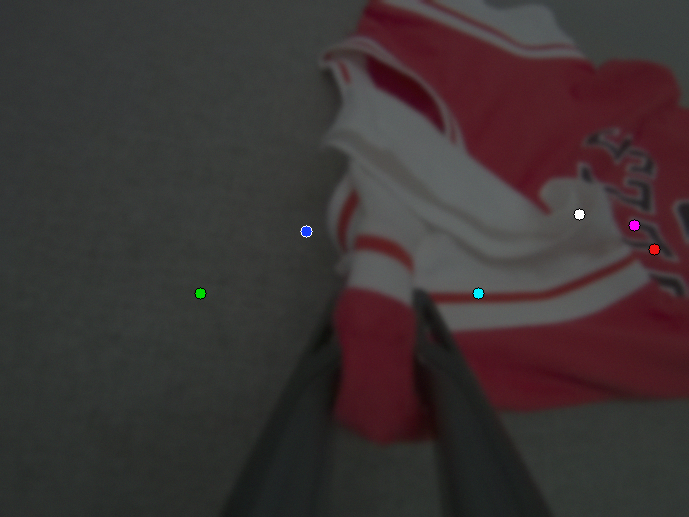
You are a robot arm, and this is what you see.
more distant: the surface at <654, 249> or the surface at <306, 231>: the surface at <654, 249>
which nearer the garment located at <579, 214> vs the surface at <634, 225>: the garment located at <579, 214>
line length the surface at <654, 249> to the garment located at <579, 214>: 0.08 m
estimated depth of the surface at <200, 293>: 0.13 m
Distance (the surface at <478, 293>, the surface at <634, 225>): 0.12 m
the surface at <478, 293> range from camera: 0.13 m
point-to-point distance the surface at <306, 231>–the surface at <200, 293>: 0.04 m
